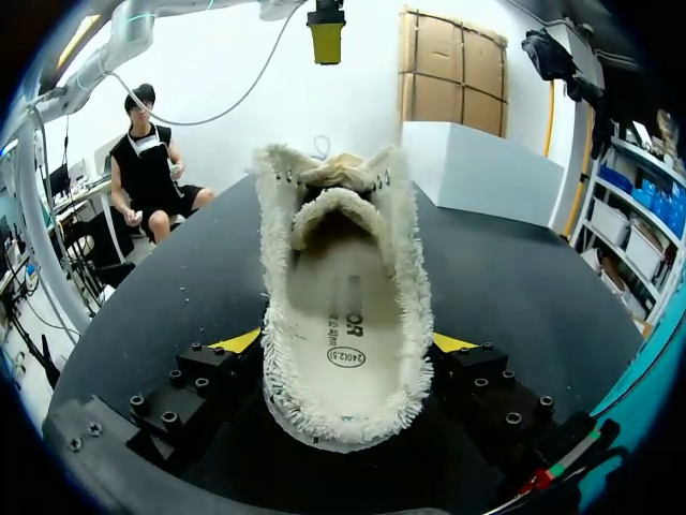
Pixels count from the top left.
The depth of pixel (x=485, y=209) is 34 centimetres.
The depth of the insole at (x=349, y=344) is 10 centimetres.
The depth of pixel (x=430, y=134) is 36 centimetres.
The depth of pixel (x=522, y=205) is 32 centimetres.
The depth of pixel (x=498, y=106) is 105 centimetres.
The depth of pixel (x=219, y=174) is 150 centimetres.
